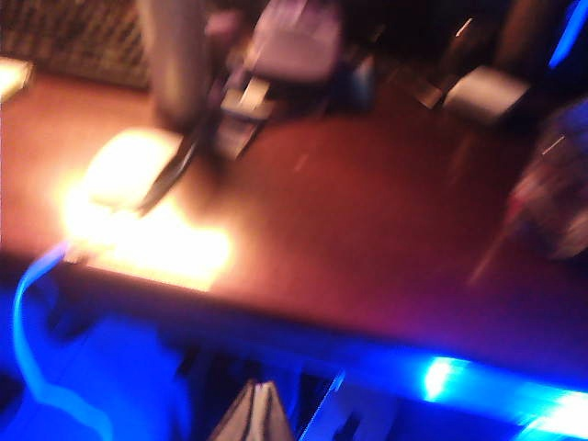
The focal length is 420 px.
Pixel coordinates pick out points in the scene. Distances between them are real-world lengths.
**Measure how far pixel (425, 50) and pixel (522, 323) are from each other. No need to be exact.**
About 55 cm.

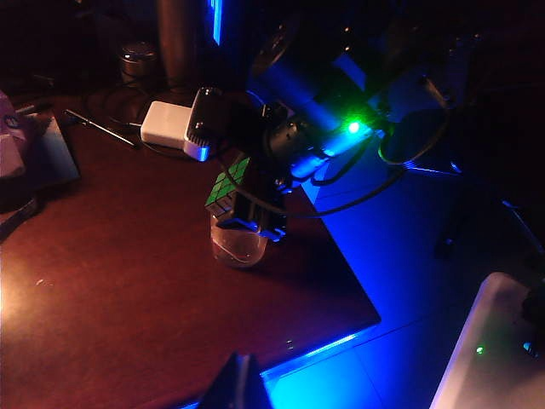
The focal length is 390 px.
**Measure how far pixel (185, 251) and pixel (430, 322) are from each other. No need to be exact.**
About 117 cm.

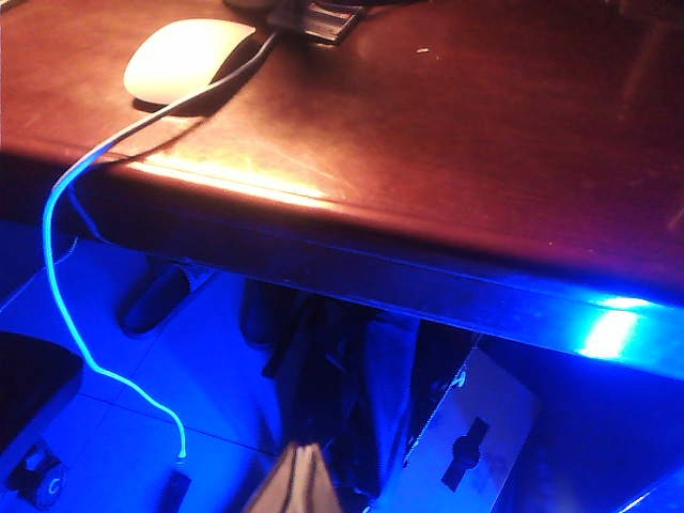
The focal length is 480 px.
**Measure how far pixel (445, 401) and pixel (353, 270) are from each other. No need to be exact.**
About 60 cm.

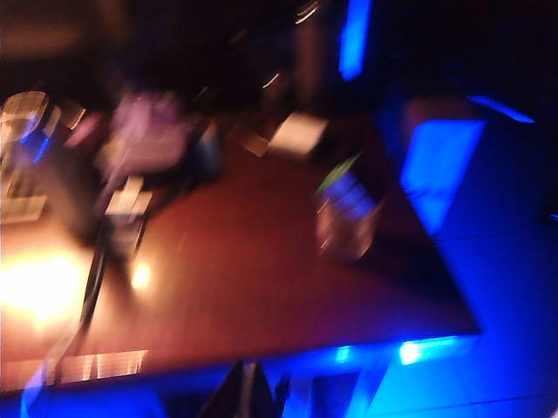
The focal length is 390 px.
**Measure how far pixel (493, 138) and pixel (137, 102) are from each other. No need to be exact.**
About 196 cm.

